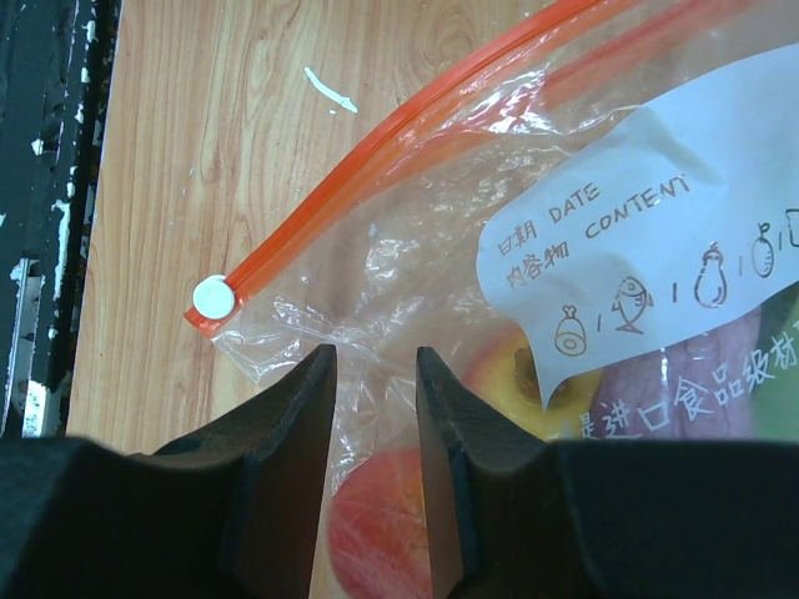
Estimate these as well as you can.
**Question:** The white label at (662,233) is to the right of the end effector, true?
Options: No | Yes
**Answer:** Yes

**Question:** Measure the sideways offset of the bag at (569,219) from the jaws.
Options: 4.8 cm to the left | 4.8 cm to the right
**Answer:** 4.8 cm to the right

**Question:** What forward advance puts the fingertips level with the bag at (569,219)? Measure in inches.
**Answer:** 0.3 in

